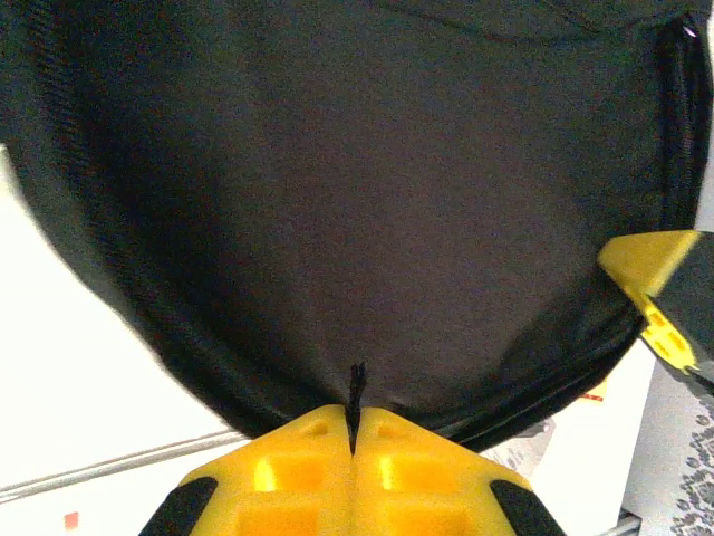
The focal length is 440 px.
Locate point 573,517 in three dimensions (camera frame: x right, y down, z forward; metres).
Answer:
(0.255, 0.279, 0.492)

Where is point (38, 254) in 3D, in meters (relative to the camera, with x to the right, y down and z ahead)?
(-0.119, -0.007, 0.166)

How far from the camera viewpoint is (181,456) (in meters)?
0.209

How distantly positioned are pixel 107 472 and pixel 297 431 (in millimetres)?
158

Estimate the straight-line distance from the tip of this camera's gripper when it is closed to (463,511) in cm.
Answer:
3.9

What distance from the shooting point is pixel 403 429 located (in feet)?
0.260

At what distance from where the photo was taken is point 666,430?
0.628m

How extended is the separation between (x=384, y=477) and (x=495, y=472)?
17 mm

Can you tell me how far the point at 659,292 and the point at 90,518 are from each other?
26.1 centimetres

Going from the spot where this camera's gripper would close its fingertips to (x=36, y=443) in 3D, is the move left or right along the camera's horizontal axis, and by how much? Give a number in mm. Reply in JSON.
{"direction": "left", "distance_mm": 127}

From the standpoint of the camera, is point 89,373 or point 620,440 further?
point 620,440

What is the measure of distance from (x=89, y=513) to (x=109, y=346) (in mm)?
72

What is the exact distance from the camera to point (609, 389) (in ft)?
1.649

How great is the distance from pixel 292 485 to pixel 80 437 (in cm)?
15.7

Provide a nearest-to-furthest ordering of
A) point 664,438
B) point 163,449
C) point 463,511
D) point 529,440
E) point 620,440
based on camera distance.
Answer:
point 463,511, point 163,449, point 529,440, point 620,440, point 664,438

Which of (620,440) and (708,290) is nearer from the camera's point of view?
(708,290)

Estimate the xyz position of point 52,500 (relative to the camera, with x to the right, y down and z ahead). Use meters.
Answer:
(-0.122, 0.094, 0.178)

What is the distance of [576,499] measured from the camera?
491 mm

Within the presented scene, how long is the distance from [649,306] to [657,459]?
59.8 cm

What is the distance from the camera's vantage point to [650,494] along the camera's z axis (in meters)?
0.628

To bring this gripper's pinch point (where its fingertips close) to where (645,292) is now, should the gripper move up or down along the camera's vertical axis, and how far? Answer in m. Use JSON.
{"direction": "up", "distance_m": 0.026}

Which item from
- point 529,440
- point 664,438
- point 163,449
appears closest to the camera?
point 163,449

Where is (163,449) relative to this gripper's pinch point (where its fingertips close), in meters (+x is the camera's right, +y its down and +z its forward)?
(-0.089, 0.050, 0.112)

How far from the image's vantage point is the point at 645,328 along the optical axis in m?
0.207

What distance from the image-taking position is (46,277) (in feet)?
0.552

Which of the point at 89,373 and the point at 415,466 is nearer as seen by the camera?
the point at 415,466

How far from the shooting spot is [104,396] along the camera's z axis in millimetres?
188
